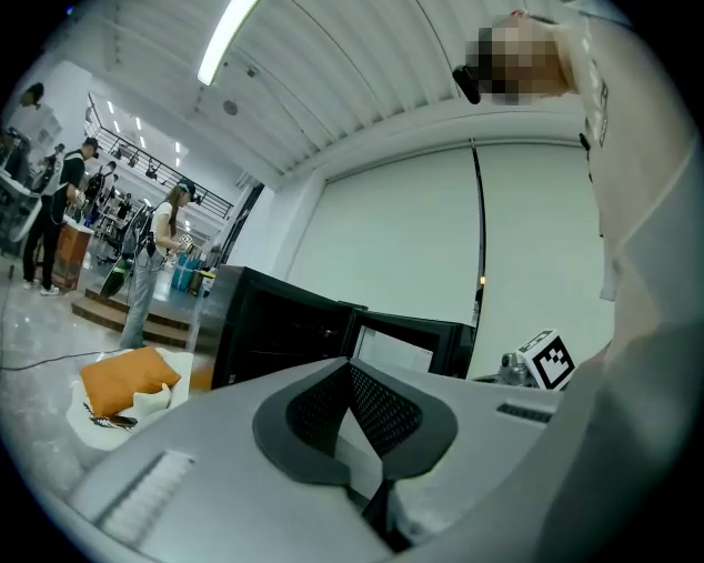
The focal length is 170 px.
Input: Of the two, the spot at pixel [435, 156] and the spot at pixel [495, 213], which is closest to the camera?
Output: the spot at pixel [495, 213]
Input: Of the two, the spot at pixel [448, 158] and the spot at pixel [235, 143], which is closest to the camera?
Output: the spot at pixel [448, 158]
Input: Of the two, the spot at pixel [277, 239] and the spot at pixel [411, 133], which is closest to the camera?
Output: the spot at pixel [411, 133]
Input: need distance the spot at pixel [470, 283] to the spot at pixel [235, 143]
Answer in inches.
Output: roughly 133.1 inches
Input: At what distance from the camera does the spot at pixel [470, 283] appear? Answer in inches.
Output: roughly 31.0 inches
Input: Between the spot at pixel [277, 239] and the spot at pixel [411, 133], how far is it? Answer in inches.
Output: roughly 69.1 inches
